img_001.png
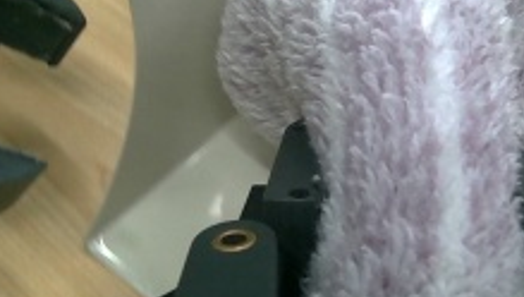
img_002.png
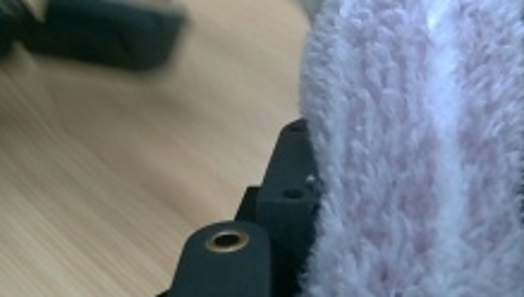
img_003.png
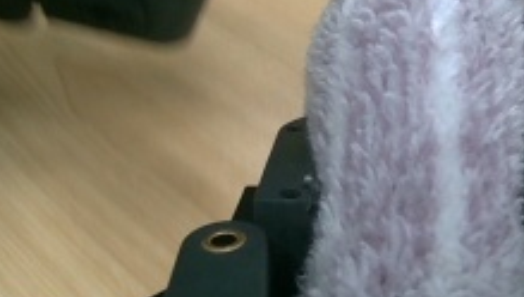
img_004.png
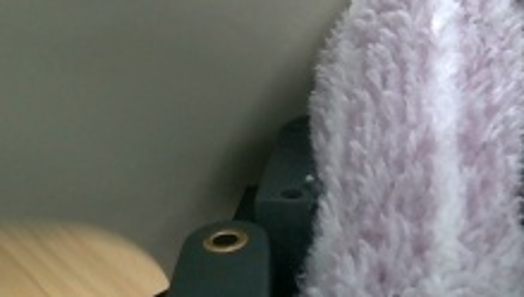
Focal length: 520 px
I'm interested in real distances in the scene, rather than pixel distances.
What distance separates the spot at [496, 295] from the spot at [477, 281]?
0.3 centimeters
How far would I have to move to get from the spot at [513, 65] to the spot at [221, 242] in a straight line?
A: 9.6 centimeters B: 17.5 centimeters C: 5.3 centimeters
C
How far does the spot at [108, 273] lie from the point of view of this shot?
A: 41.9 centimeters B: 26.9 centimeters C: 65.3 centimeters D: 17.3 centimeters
D
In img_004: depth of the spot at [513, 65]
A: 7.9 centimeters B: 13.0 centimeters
A
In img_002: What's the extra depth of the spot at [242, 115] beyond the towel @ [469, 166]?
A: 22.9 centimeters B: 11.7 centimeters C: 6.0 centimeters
B
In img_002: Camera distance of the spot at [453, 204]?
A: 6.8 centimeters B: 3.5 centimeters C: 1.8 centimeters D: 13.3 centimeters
A
